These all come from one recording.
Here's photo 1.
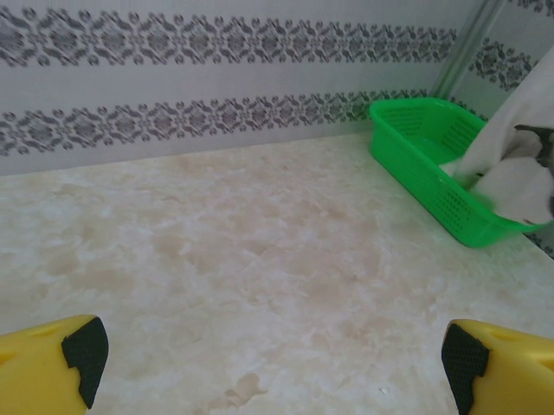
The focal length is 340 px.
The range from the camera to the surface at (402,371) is 404 mm.
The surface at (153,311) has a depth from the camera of 406 mm.
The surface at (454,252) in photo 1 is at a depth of 568 mm.
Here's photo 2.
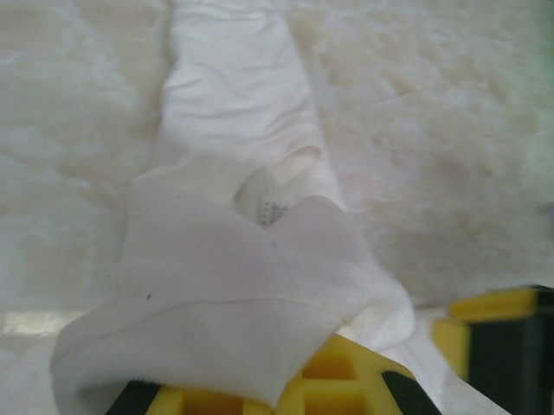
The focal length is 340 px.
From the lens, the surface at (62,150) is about 258 mm away.
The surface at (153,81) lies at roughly 298 mm from the camera.
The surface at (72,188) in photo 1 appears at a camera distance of 527 mm.
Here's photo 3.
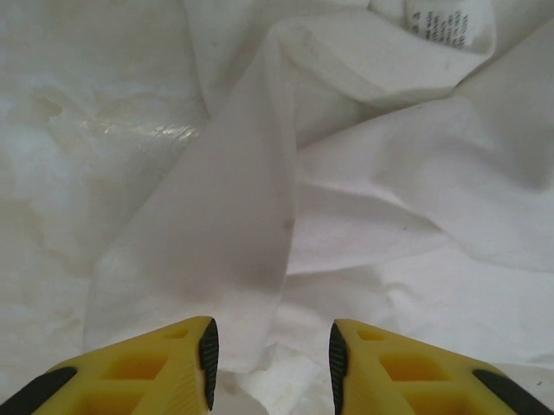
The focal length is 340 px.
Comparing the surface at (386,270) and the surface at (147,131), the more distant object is the surface at (386,270).
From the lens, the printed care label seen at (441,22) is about 147 mm away.
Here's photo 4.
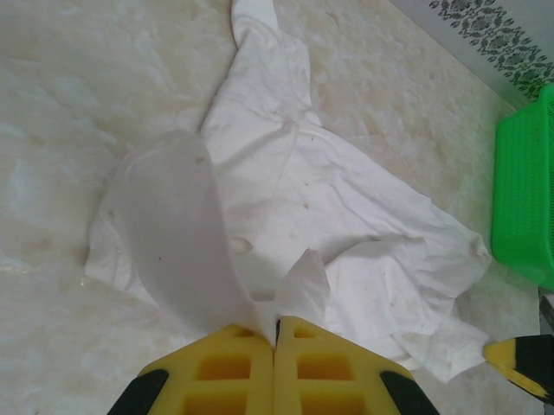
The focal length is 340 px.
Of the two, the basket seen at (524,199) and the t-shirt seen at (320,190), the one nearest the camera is the t-shirt.
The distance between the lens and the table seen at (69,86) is 288 mm.
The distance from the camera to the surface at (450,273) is 493 mm.
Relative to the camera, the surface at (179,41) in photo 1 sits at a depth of 499 mm.
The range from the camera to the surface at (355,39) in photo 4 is 497 mm.
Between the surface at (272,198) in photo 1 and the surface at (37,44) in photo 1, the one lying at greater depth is the surface at (272,198) in photo 1.
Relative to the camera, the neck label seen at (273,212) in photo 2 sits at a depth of 282 mm.
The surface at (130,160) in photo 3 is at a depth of 157 mm.
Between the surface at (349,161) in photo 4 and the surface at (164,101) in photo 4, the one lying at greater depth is the surface at (349,161) in photo 4.
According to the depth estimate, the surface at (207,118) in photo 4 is 347 mm from the camera.
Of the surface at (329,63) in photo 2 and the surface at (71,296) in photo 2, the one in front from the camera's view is the surface at (71,296) in photo 2.
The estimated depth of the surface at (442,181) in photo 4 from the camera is 558 mm.
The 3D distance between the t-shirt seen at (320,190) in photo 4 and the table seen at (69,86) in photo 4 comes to 275 mm.
